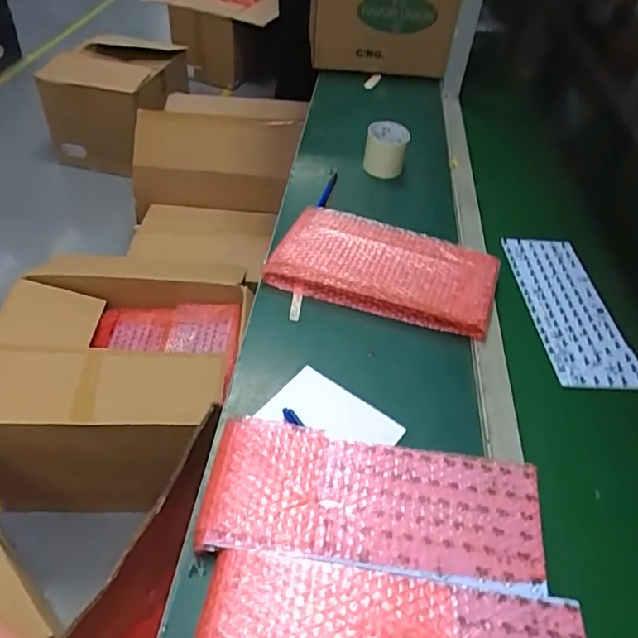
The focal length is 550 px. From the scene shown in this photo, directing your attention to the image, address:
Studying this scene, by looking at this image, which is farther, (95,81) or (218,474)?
(95,81)

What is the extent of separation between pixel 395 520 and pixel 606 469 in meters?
0.51

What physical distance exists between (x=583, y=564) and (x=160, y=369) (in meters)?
0.84

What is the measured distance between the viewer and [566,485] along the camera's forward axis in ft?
2.91

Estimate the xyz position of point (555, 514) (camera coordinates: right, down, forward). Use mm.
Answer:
(380, 314, 885)

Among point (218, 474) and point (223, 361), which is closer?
point (218, 474)

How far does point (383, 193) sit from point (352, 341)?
0.43m

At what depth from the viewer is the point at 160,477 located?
114.1 centimetres

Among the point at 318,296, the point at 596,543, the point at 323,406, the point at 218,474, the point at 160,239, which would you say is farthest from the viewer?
the point at 160,239

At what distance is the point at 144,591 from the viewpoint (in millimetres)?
969

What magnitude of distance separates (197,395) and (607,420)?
2.384 feet

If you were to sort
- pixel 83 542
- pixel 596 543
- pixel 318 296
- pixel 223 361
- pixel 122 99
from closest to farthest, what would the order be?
pixel 318 296, pixel 596 543, pixel 223 361, pixel 83 542, pixel 122 99

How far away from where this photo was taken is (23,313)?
1258mm

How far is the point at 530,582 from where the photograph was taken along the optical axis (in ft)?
1.63

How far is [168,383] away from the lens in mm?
1115

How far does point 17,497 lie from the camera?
1269 mm

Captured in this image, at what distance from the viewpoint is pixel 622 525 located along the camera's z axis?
33.36 inches

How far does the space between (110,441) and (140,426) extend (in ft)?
0.24

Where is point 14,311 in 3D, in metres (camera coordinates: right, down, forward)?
(-0.688, -0.017, 1.254)

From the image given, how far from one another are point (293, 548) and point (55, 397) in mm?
767

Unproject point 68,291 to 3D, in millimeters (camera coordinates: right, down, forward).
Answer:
(-605, -66, 1337)

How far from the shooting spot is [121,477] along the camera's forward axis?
3.728 feet

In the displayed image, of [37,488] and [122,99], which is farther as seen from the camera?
[122,99]
